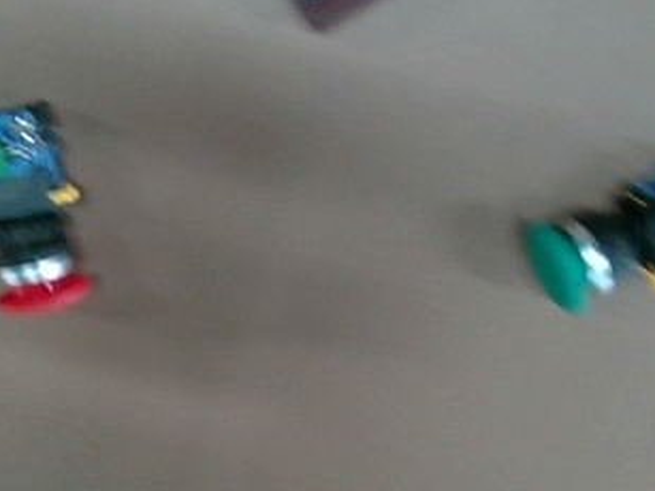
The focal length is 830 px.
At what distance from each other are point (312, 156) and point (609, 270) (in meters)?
0.124

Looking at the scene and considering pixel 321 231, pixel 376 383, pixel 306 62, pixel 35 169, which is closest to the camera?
pixel 35 169

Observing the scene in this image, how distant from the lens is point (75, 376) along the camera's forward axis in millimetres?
353

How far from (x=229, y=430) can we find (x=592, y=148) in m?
0.194

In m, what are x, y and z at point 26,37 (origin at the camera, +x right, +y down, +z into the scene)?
(-0.115, -0.080, 0.308)

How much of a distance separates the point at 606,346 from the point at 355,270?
0.117 m

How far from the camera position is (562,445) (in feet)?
1.263

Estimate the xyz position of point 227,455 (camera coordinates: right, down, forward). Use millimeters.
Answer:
(-46, 96, 371)

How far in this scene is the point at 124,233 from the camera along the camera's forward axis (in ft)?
1.102

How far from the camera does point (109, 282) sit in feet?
1.121

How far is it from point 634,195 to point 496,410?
0.110 metres

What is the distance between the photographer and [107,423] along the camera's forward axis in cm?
36.1

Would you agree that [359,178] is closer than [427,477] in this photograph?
Yes

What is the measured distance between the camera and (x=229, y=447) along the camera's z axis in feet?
1.214

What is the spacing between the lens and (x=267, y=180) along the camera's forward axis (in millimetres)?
335

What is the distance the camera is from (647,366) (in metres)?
0.377

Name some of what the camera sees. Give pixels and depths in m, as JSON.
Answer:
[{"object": "green button", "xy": [624, 242], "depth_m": 0.334}, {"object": "red button", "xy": [26, 216], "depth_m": 0.309}]

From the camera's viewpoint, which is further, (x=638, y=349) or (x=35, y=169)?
(x=638, y=349)
